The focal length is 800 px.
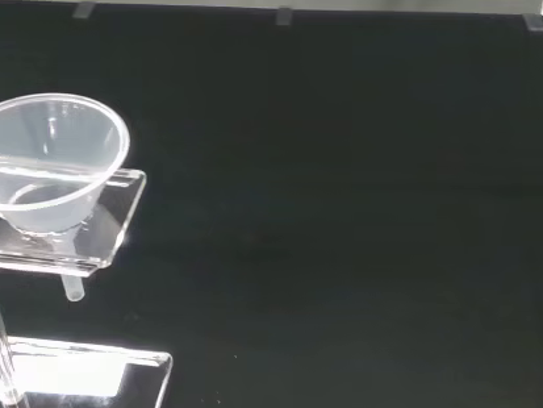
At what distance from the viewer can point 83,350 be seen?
57.5cm

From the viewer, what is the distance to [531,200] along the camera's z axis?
2.343 feet

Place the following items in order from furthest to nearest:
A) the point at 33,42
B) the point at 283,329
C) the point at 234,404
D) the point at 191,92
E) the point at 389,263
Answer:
1. the point at 33,42
2. the point at 191,92
3. the point at 389,263
4. the point at 283,329
5. the point at 234,404

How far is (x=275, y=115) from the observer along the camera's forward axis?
813 millimetres

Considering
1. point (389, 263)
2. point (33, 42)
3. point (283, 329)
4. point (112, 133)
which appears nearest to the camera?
point (112, 133)

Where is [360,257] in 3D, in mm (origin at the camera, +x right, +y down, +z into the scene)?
(73, 44, 655)

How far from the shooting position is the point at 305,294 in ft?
2.04

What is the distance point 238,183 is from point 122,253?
0.13 metres

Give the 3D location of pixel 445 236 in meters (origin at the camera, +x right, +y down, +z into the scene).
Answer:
(0.146, 0.027, 0.676)

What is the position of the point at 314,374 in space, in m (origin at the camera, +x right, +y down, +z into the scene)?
(0.030, 0.119, 0.564)

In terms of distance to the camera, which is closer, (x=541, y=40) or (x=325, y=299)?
(x=325, y=299)

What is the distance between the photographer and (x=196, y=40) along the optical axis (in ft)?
3.06

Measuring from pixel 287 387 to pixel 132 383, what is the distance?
106mm

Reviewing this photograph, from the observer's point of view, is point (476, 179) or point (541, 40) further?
point (541, 40)

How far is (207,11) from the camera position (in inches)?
38.92

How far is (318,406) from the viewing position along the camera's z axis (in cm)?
54.4

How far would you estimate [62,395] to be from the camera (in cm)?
54.5

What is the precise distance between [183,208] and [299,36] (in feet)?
1.10

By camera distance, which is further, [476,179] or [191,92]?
[191,92]

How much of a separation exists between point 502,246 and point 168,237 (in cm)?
27.7

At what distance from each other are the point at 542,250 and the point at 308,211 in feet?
0.64

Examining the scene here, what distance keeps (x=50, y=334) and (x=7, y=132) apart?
21.5 centimetres

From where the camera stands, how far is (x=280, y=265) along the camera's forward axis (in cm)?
64.6
